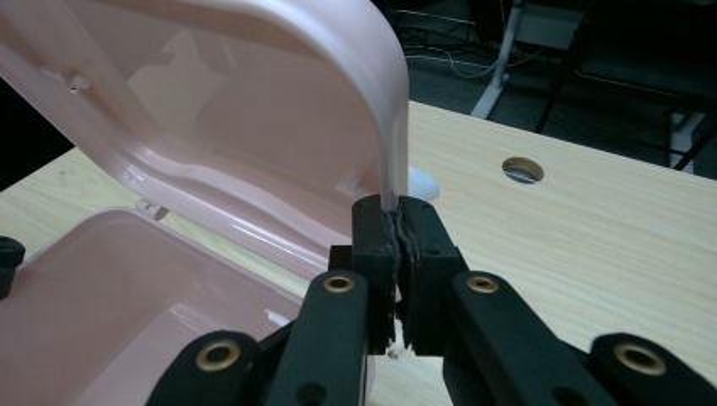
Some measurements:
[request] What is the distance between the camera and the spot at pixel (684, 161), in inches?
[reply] Depth: 44.9 inches.
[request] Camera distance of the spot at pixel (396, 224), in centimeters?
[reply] 10.1 centimeters.
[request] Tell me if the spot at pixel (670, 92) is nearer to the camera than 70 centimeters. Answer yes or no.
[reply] no
